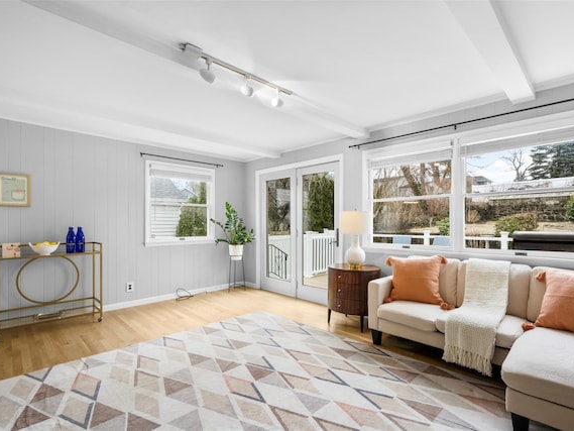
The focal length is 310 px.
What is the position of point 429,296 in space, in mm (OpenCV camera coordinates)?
(1400, 792, 2954)

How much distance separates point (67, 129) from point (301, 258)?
3633 millimetres

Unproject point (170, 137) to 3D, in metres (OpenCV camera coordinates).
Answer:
(-1.59, -1.07, 4.34)

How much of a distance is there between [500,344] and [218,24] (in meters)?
2.96

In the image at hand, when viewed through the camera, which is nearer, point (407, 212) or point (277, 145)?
point (407, 212)

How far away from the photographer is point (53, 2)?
1744 mm

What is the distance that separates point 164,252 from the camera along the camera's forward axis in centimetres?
497

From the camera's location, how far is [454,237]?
10.8 ft

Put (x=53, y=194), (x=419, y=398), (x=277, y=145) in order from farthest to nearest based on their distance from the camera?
(x=277, y=145)
(x=53, y=194)
(x=419, y=398)

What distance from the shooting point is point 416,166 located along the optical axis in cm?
370

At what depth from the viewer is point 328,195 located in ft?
15.0

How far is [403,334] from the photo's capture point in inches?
112

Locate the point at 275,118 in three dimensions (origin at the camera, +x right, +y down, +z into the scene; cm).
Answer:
(-13, -116, 371)

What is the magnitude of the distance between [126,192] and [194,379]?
3.10 meters

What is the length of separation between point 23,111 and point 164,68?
220 cm

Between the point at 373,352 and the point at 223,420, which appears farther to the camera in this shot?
the point at 373,352

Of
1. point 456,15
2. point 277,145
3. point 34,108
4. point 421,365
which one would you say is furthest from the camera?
point 277,145

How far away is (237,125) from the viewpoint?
13.2ft

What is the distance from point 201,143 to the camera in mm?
4631

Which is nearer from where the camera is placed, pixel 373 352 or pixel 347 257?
pixel 373 352

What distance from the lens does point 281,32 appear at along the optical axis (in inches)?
78.6

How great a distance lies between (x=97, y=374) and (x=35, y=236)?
7.35 feet

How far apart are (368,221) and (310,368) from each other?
1.97 meters
